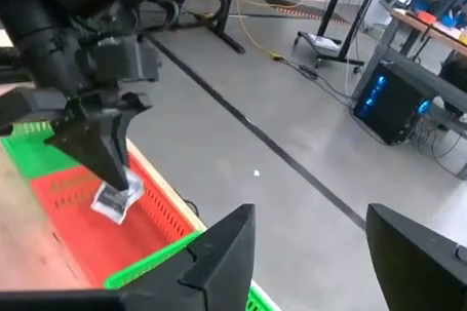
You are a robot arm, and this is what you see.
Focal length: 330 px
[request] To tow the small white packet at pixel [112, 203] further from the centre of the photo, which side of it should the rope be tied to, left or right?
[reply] left
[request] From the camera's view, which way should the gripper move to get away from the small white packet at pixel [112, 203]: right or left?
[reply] right
